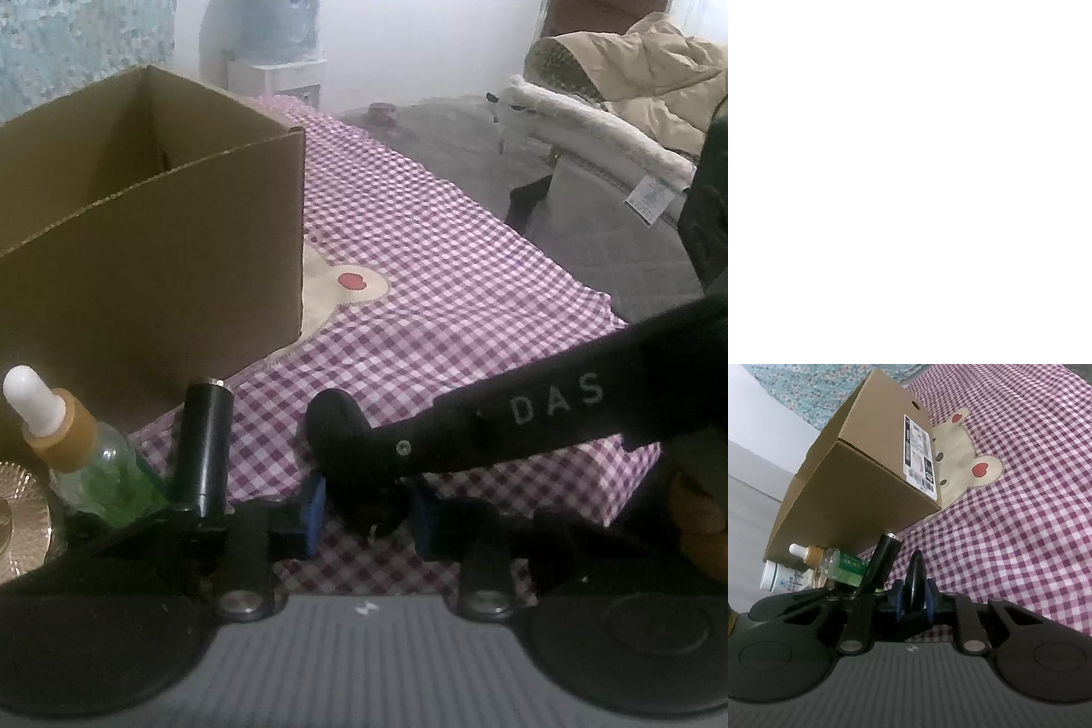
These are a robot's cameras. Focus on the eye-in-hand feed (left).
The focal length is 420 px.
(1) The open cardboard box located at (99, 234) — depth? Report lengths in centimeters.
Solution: 10.1
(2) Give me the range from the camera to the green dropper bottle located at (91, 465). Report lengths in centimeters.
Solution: 10.0
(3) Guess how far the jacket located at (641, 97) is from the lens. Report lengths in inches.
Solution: 17.9
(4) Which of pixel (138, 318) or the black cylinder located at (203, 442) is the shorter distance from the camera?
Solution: pixel (138, 318)
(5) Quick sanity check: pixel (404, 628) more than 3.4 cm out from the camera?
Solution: Yes.
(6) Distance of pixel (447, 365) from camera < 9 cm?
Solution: No.
